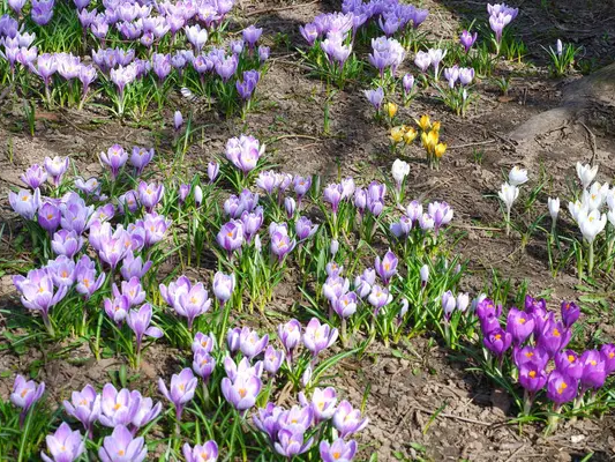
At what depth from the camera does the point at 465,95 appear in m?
4.38

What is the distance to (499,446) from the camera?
2.46 m

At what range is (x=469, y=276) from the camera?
3207mm

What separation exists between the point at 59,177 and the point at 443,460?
193 cm

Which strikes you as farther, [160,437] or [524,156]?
[524,156]

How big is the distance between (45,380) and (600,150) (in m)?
3.00

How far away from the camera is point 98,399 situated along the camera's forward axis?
6.85 feet

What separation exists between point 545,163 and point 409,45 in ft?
4.68

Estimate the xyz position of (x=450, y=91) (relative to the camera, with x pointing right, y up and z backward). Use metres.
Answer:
(0.81, 0.79, -4.48)

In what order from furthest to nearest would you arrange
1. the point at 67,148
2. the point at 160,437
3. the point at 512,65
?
the point at 512,65 > the point at 67,148 > the point at 160,437

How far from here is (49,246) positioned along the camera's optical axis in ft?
9.67

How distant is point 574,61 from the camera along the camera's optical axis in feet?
16.8

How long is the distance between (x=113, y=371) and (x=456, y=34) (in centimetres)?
370

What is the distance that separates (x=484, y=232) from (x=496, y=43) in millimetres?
1959

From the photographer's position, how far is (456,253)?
3.34 m

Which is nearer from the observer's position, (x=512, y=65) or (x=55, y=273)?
(x=55, y=273)

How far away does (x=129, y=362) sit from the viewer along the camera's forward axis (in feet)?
8.39

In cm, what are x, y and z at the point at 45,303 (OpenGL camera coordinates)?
(-81, -22, -244)

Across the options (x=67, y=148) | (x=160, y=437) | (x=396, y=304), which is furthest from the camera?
(x=67, y=148)

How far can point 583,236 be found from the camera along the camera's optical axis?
3.27m

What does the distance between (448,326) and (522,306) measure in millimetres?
357

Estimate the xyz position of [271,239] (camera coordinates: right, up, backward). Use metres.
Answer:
(-0.13, -0.03, -2.94)

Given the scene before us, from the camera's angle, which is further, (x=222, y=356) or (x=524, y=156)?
(x=524, y=156)
